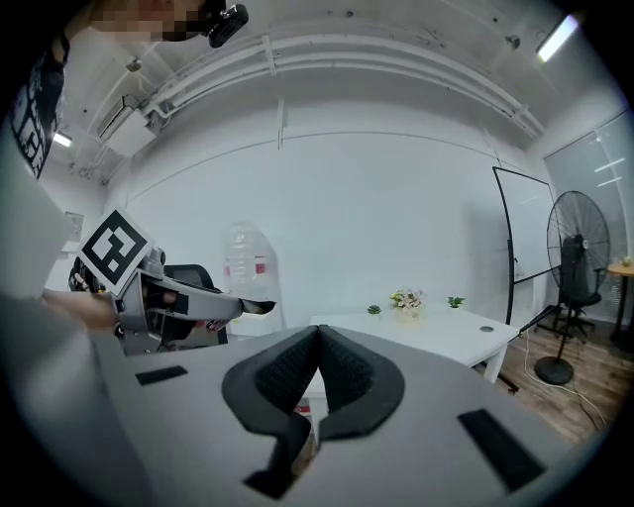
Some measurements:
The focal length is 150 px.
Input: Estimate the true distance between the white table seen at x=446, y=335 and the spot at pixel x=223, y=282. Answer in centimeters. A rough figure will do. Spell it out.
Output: One hundred forty centimetres
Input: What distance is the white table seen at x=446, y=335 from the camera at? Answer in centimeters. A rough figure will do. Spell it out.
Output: Forty-seven centimetres
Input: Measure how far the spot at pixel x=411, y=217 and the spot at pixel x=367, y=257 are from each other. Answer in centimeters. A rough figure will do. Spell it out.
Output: Forty-five centimetres
